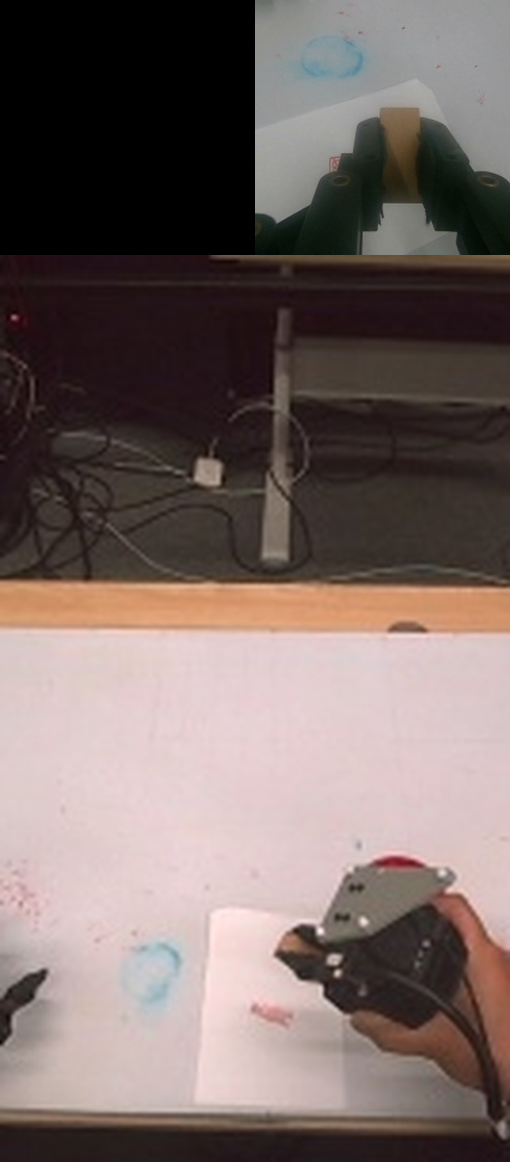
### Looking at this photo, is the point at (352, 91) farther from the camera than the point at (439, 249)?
yes

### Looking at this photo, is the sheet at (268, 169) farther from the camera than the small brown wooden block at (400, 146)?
yes

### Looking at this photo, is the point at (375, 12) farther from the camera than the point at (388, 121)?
yes

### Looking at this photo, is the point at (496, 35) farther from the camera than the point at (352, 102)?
yes

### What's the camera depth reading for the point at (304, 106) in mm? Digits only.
184

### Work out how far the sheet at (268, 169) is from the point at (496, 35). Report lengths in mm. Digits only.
219

